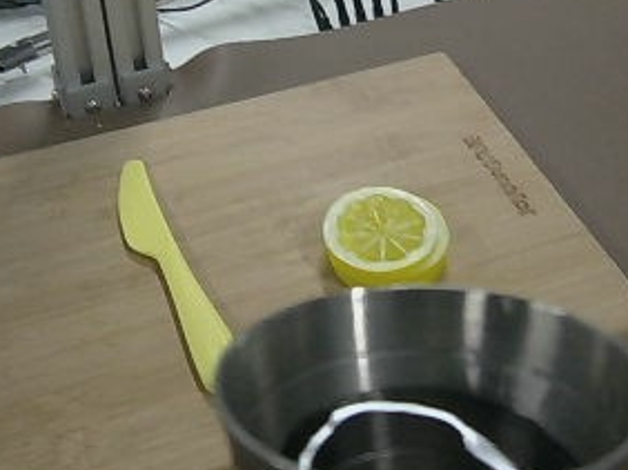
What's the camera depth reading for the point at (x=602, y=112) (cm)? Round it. 63 cm
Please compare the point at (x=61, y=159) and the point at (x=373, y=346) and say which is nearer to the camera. the point at (x=373, y=346)
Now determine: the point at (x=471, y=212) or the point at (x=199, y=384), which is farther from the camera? the point at (x=471, y=212)
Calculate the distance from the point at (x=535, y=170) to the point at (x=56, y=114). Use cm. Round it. 29 cm
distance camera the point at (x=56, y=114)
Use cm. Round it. 63 cm
